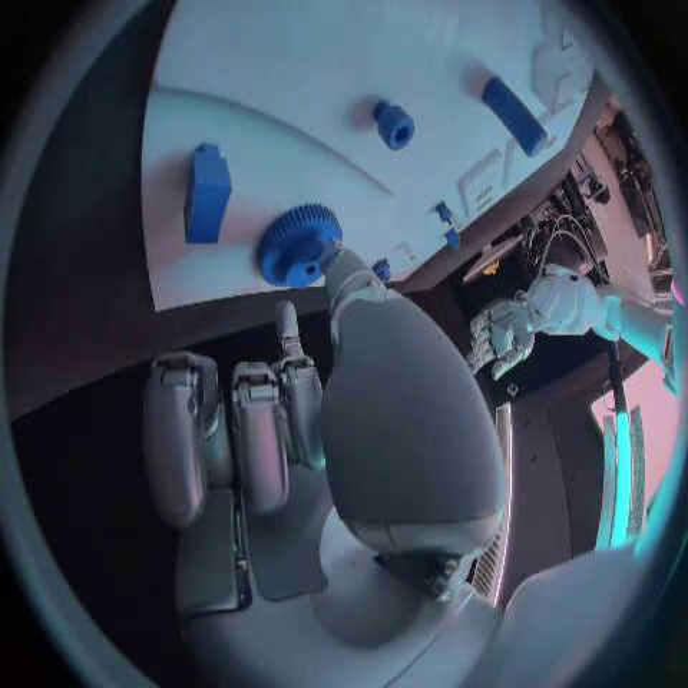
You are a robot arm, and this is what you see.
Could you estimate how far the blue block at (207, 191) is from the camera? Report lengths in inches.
1.7 inches
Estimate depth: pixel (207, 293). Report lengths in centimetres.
11.8 centimetres
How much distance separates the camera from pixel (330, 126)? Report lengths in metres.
0.061 metres
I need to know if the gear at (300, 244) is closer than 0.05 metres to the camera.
no
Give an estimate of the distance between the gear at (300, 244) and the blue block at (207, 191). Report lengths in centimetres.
7.0 centimetres
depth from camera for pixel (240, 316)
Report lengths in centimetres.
17.8 centimetres
